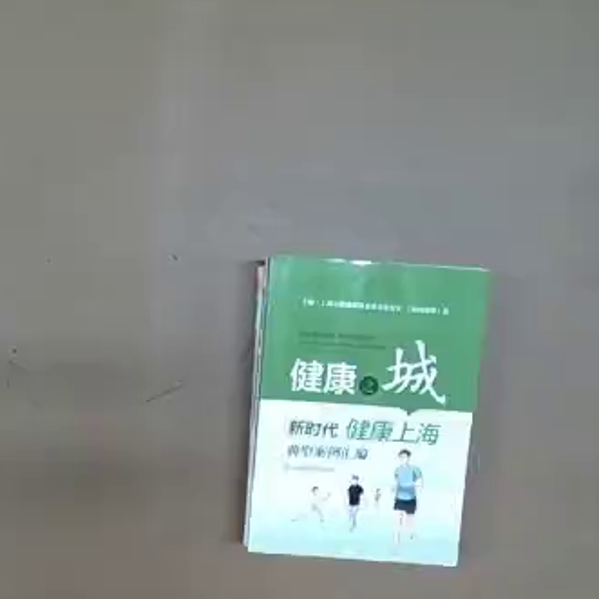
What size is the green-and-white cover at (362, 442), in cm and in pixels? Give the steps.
Real span: about 23.9 cm
Endpoints: (355, 558), (375, 262)
Apparent span = sqrt((375 - 355)^2 + (558 - 262)^2) = 297 px
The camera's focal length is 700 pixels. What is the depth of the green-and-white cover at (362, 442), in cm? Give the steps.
Distance = focal length * real span / apparent span = 700 * 23.9 / 297 = 56.3 cm
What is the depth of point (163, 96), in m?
0.562
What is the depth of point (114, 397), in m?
0.593
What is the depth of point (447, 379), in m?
0.555
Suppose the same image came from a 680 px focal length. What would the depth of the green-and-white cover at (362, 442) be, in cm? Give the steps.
Distance = focal length * real span / apparent span = 680 * 23.9 / 297 = 54.7 cm
